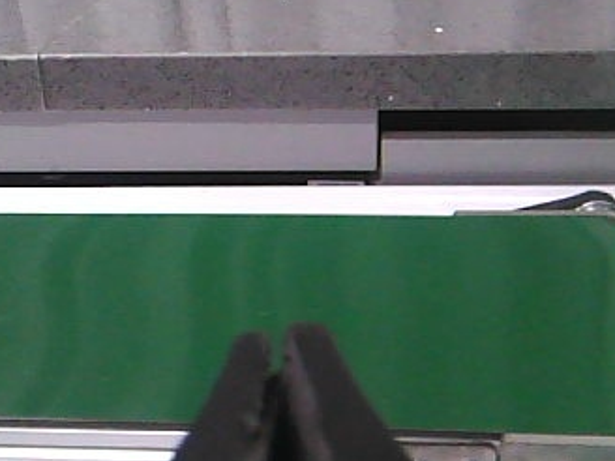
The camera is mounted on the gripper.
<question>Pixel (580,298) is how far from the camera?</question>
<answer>Around 370 millimetres.</answer>
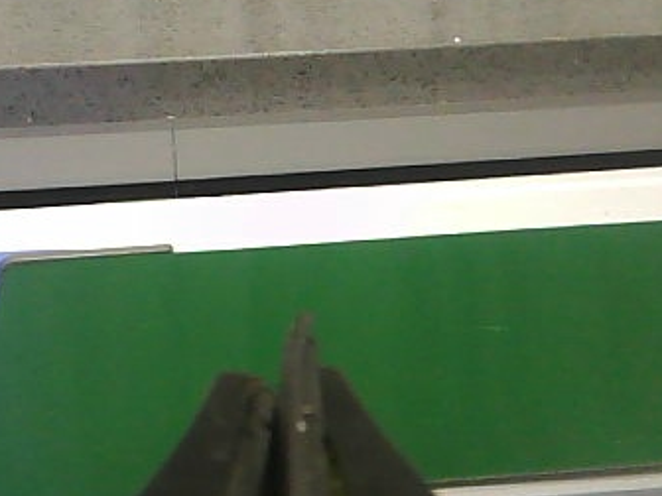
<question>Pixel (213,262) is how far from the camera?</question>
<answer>Around 432 millimetres.</answer>
